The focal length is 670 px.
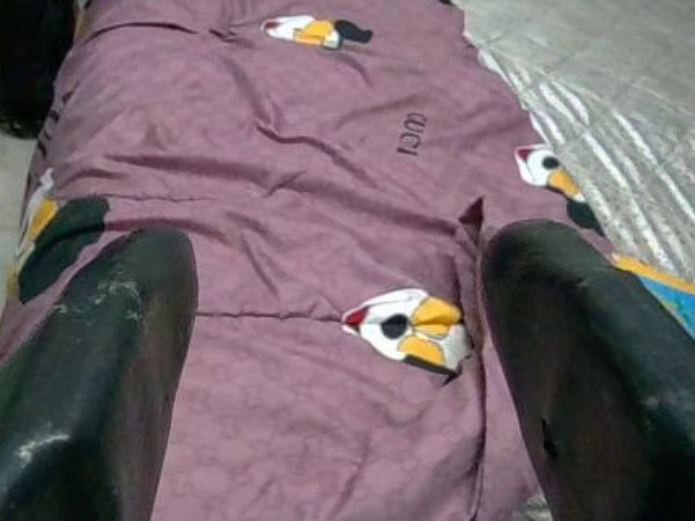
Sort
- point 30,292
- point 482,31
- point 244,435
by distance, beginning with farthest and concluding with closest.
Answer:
point 482,31 → point 30,292 → point 244,435

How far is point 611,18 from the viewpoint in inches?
44.93

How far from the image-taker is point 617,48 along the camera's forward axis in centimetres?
104.9

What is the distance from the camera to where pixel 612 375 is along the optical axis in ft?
0.221

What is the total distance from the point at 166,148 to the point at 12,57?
0.662 m

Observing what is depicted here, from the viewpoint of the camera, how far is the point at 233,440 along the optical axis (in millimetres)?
385

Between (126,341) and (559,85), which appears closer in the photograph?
(126,341)

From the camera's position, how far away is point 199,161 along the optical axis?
55.2 cm

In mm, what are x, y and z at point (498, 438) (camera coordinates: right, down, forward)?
(84, 100, 388)

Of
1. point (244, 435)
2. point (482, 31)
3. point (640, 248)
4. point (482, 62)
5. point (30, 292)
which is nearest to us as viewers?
point (244, 435)

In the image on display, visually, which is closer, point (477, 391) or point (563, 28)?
point (477, 391)

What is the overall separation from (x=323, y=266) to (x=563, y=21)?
783mm

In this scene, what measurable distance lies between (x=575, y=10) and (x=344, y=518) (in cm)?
102.4

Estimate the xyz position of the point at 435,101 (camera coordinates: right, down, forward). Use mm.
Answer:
(96, -174, 729)

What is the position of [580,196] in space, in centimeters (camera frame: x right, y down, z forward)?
(23.2, -6.5, 67.9)

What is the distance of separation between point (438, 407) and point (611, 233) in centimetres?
36.4

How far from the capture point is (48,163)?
593 mm

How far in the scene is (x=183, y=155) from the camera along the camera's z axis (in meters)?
0.553

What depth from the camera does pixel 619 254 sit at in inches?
26.20

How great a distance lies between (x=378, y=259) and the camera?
0.519m

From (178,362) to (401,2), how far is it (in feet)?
2.918

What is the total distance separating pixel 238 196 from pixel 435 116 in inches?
10.57
